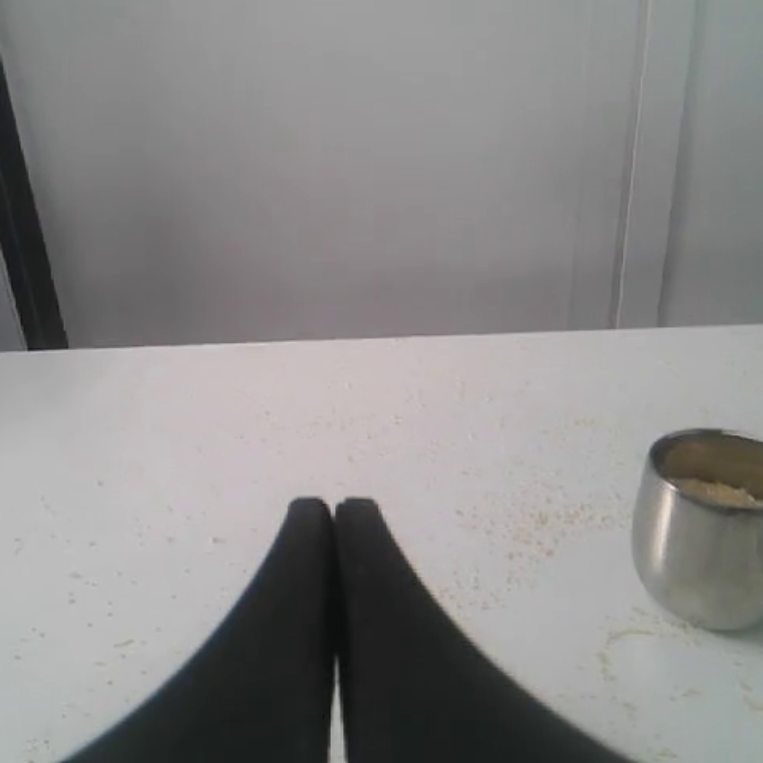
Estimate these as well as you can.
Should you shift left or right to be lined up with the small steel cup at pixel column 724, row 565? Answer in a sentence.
Relative to the gripper, the small steel cup at pixel column 724, row 565 is on the right.

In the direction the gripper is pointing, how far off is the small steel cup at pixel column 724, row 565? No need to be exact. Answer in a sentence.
Counting only the direction the gripper points, the small steel cup at pixel column 724, row 565 is ahead of the jaw tips by 19 centimetres.

